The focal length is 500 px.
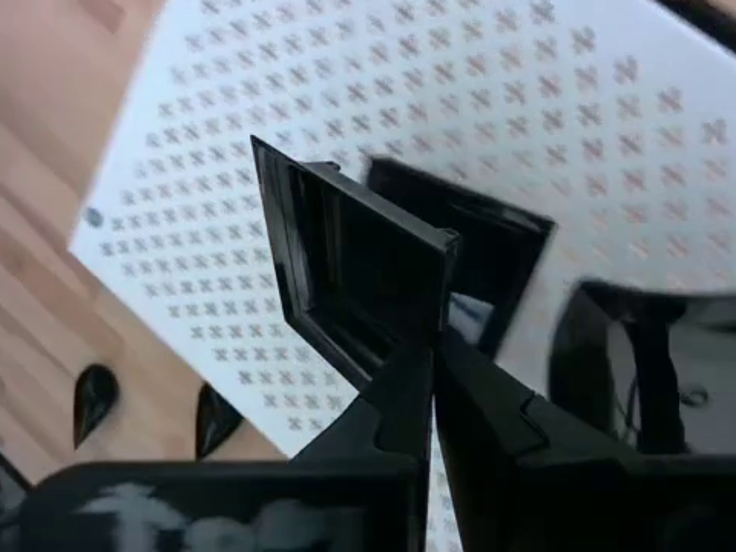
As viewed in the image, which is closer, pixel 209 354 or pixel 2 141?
pixel 209 354

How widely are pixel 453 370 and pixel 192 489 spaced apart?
5.5 centimetres

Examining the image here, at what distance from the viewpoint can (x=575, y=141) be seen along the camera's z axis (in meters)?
0.158

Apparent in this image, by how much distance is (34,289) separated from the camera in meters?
0.531

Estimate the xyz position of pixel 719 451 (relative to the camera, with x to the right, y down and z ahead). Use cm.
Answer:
(10.8, 5.4, 14.6)

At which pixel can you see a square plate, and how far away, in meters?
[350,255], 0.130 meters

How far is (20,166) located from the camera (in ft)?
1.635

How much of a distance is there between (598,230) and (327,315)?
0.308ft

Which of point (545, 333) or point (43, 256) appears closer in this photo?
point (545, 333)

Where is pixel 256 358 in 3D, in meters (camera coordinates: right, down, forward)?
(-0.051, 0.038, 0.233)

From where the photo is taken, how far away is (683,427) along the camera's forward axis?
14.7cm

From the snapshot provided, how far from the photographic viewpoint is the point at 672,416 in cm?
14.7

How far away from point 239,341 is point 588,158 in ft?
0.545

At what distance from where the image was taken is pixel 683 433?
0.148 m

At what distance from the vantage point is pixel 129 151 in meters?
0.235

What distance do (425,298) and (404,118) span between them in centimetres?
9.3

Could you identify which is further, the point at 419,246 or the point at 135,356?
the point at 135,356

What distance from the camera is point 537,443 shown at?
0.060 metres
